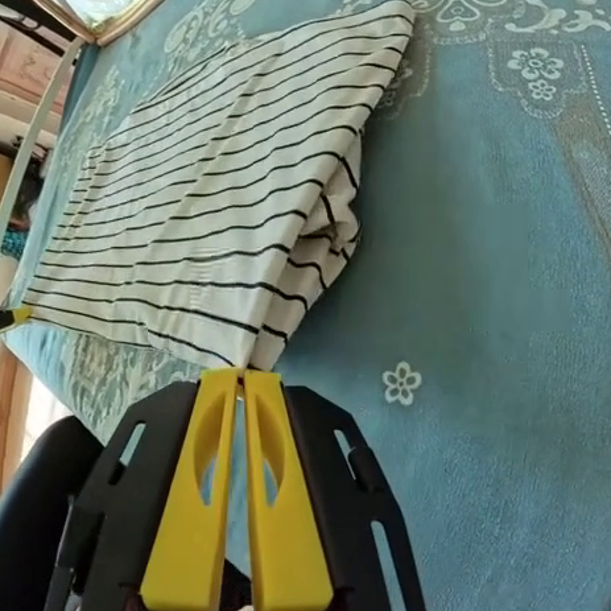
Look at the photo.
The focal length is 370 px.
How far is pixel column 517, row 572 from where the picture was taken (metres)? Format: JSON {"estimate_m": 0.13}
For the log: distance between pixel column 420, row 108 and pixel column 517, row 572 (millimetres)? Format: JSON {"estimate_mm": 274}
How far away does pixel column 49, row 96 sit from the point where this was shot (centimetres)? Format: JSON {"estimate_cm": 75}
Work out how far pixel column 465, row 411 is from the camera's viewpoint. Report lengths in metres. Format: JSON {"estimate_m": 0.17}
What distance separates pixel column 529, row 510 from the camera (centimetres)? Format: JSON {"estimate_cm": 14}
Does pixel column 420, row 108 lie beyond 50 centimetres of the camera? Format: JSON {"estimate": false}
